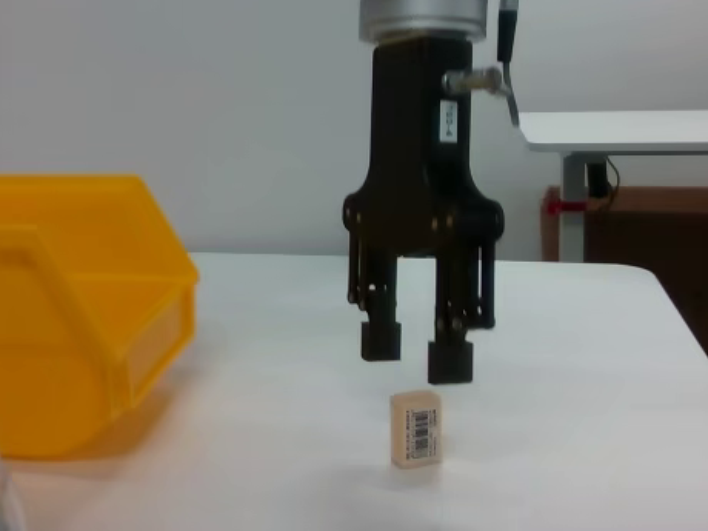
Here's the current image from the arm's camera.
- the upright eraser longest visible dimension: 0.036 m
- the upright eraser width, estimated: 0.022 m
- depth reading for the upright eraser: 0.423 m
